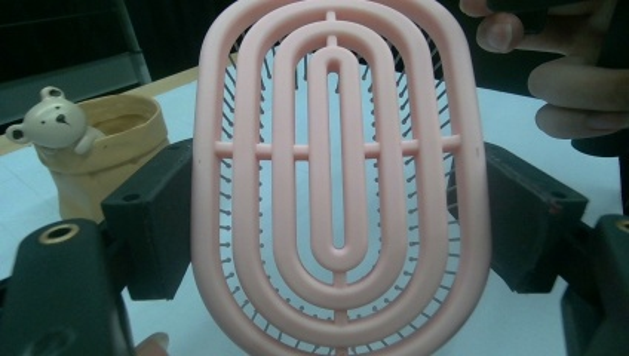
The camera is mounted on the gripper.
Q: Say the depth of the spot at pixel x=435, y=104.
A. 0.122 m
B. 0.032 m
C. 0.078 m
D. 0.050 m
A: C
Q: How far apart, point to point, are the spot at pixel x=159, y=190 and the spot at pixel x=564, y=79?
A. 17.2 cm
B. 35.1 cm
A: A
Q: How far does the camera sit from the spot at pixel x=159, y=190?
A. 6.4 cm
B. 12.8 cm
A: A
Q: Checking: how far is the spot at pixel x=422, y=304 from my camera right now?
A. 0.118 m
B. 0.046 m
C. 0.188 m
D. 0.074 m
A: D
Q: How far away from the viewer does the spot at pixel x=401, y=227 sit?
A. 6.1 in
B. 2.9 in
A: B
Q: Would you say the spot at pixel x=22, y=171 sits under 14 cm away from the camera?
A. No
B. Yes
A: A
